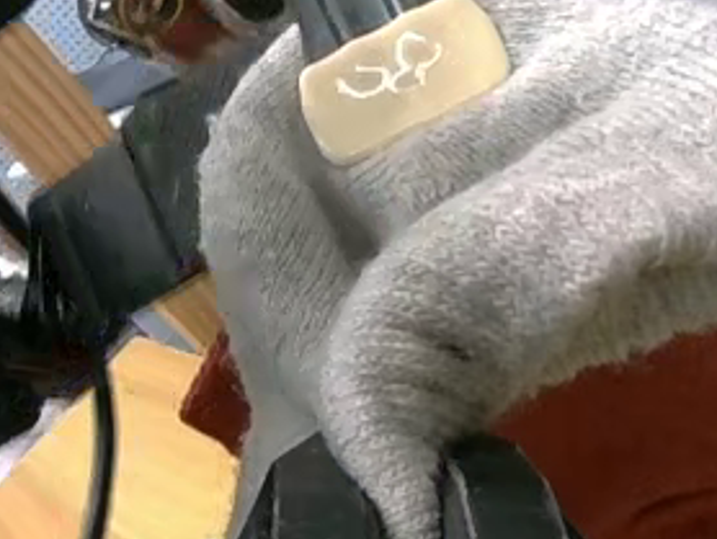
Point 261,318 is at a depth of 10.5 centimetres.
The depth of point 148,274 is 15.3 centimetres.
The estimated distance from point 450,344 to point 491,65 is 3.1 centimetres.
